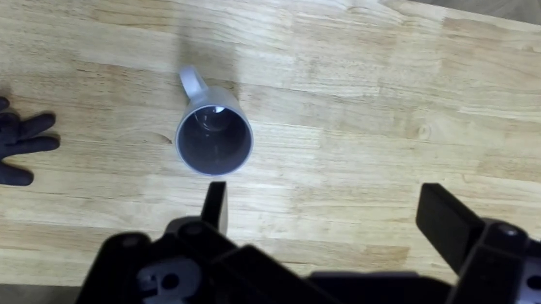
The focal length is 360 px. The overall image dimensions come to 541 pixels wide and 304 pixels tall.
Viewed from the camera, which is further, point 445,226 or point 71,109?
point 71,109

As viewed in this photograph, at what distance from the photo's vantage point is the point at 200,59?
0.470m

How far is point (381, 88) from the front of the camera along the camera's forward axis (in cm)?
52.6

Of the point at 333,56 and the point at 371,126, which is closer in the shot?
the point at 333,56

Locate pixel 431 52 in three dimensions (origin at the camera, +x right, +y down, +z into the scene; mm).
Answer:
(228, -142, 516)

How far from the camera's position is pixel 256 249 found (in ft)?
0.319

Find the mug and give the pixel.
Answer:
(232, 98)

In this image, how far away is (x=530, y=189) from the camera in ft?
2.110

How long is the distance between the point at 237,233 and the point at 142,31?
339mm

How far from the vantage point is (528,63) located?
54.6 cm

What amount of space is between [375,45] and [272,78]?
0.150 metres

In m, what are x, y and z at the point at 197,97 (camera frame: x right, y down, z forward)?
(-0.080, -0.059, 0.384)

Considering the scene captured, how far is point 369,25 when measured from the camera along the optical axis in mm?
487

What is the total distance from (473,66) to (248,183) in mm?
376

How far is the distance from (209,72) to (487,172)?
48.9 cm

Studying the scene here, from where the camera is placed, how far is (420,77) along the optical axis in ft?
1.734

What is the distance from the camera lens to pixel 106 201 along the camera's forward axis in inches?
20.86

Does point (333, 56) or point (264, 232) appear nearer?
point (333, 56)
